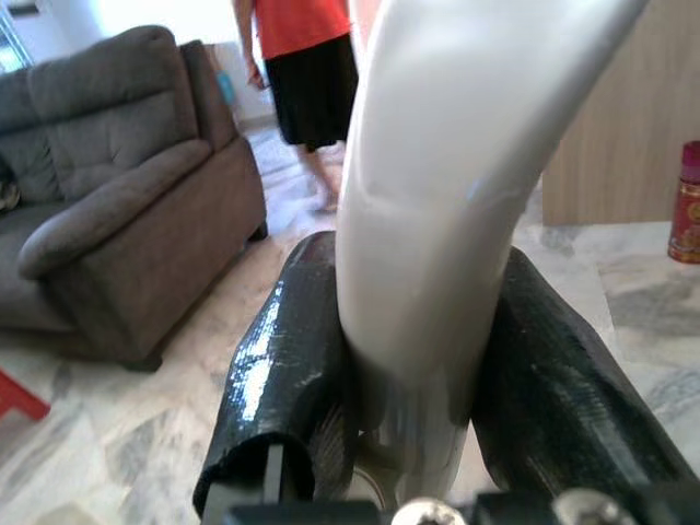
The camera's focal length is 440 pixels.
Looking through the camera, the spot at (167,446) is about 44 inches away.
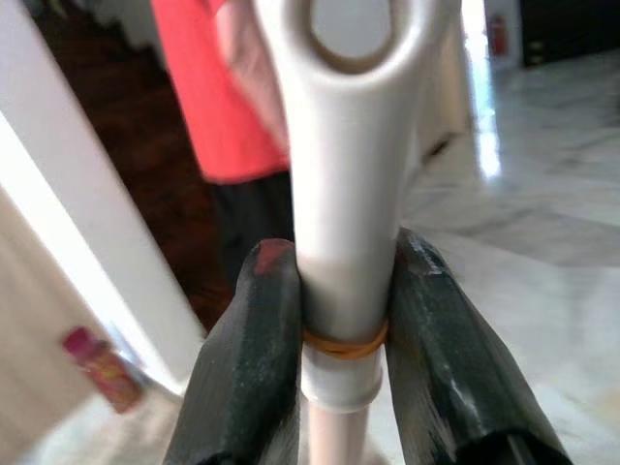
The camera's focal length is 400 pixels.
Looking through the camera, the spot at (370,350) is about 3 inches away.
